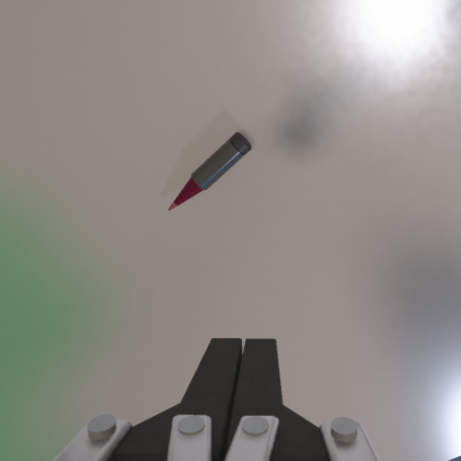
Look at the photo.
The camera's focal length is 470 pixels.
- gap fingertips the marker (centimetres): 29.3
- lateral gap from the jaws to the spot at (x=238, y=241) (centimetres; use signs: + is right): -3.5
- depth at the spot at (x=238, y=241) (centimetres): 43.0
